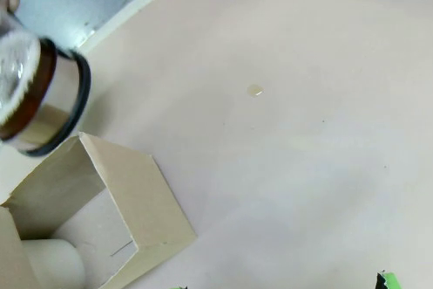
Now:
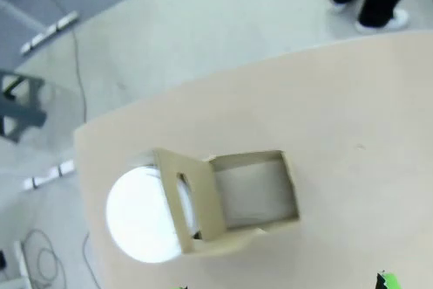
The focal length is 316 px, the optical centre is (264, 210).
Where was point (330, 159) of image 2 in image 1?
[211, 125]
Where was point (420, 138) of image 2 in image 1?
[343, 36]
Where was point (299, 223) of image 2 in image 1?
[199, 246]
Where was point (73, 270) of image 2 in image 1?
out of view
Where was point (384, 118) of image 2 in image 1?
[274, 33]
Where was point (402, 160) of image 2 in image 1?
[327, 77]
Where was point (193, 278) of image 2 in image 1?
out of view
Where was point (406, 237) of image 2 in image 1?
[392, 197]
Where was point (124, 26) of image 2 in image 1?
hidden
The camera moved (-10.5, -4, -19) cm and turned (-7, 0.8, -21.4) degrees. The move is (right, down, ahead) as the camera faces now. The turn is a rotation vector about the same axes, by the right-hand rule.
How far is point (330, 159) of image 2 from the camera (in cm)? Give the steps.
In image 1: (211, 125)
Lens distortion: small
Corrected for the turn = (211, 125) rotated by (7, -0.8, 21.4) degrees = (248, 67)
Shift in y = 67 - 159 = -92 px
Pixels from centre = 67 - 210 = -143 px
Depth = (focal length * move down - pixels from centre * move ahead) / shift = (316 * (-4) - (-143) * (-19)) / (-92) = (-1264 - 2717) / (-92) = -3981 / (-92) = 43.3 cm
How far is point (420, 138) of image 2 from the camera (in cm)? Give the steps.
In image 1: (343, 36)
Lens distortion: too large to triangulate
Depth: about 41.5 cm
